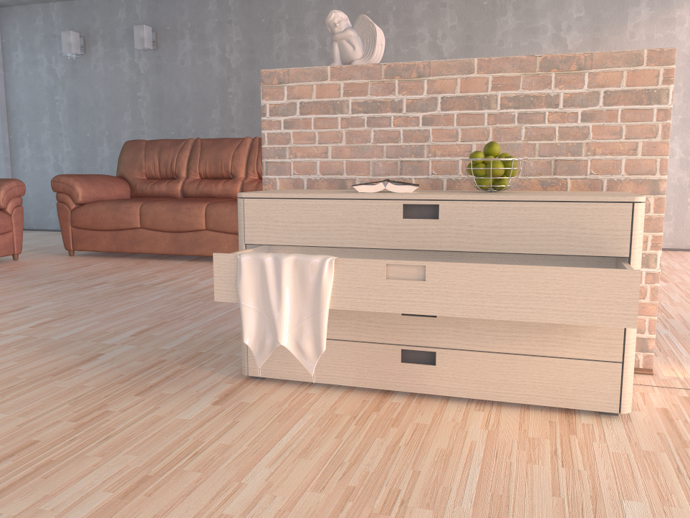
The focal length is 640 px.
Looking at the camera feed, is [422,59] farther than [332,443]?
Yes

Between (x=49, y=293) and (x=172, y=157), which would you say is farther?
(x=172, y=157)

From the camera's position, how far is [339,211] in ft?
6.25

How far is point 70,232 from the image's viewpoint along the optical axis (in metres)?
5.06

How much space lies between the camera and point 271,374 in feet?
6.71

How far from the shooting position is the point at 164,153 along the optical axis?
218 inches

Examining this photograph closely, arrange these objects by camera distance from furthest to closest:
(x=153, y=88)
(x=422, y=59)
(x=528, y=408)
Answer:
1. (x=153, y=88)
2. (x=422, y=59)
3. (x=528, y=408)

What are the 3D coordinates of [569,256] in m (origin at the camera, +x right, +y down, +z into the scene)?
(0.66, -0.01, 1.87)

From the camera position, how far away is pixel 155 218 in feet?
15.7

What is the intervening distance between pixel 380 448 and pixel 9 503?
0.83 metres

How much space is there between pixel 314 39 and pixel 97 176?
2.38 metres

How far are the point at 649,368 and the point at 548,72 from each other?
3.42 ft

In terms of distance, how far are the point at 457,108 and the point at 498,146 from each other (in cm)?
31

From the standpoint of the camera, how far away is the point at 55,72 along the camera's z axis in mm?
6938

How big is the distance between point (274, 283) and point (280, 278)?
27 mm

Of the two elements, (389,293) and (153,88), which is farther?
(153,88)

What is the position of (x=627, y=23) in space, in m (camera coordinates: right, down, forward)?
(2.32, -1.94, 5.27)

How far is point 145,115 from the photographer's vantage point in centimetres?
669

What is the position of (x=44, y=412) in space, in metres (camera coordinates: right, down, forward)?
(-0.86, 0.44, 1.80)

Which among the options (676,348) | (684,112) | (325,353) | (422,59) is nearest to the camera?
(325,353)

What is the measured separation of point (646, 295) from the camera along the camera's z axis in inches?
83.2

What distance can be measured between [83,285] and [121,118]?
3.50m

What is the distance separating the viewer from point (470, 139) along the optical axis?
2209 mm
